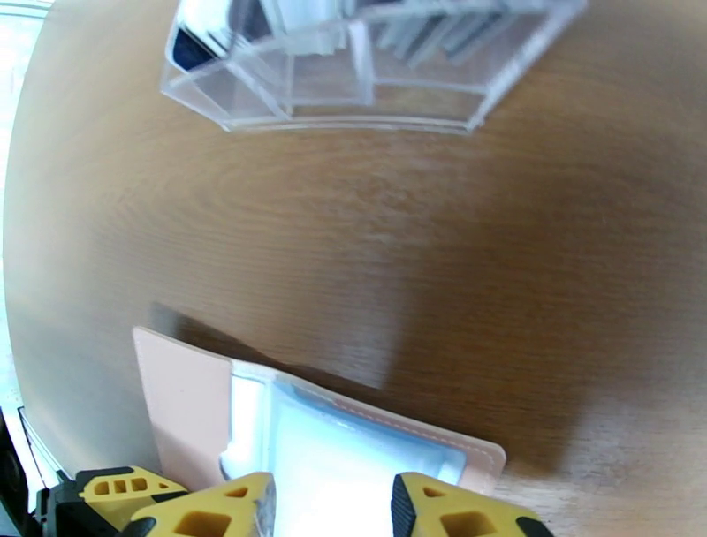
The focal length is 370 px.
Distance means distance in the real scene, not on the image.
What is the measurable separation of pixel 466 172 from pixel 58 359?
338mm

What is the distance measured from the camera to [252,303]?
0.134 metres

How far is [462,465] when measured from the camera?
0.347 feet

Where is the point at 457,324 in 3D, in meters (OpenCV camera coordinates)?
(0.031, 0.010, 0.104)

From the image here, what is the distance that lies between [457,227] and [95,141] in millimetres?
218

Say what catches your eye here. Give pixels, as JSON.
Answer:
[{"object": "clear rack", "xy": [292, 88]}]

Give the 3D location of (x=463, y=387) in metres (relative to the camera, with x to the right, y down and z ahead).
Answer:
(0.034, 0.029, 0.105)

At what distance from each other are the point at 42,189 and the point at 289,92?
27.4 centimetres

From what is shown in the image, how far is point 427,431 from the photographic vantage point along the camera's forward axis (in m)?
0.110

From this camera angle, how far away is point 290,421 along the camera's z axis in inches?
5.06

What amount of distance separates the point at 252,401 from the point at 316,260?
59 millimetres

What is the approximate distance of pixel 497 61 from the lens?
0.281 feet

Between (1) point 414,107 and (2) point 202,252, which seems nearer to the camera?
(1) point 414,107

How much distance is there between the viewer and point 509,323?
0.319 feet

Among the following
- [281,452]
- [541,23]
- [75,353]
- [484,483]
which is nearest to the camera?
[541,23]

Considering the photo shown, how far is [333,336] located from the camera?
0.122 m

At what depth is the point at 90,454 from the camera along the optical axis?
250 mm

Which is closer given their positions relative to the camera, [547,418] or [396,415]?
[547,418]
